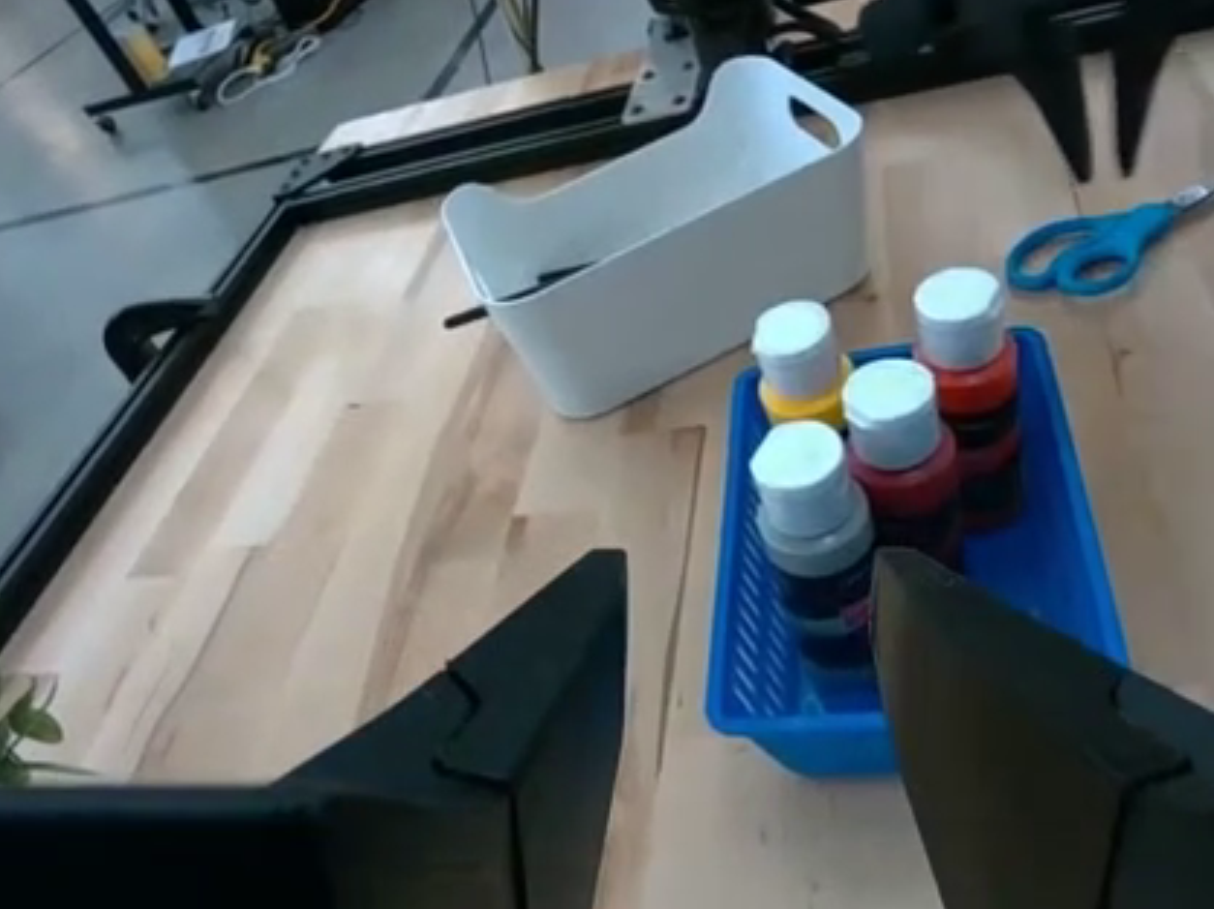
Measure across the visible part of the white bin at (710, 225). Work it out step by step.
Real size: about 18.1 cm
Edge pixels: (493, 318), (859, 147)
Apparent size = sqrt((859 - 493)^2 + (318 - 147)^2) = 404 px
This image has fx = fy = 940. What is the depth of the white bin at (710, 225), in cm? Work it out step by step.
Distance from the camera = focal length * real size / apparent size = 940 * 18.1 / 404 = 42.1 cm
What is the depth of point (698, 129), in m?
0.534
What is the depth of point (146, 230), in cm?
329.7
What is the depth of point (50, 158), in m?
4.192
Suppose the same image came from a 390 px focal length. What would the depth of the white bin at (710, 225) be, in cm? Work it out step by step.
Distance from the camera = focal length * real size / apparent size = 390 * 18.1 / 404 = 17.5 cm
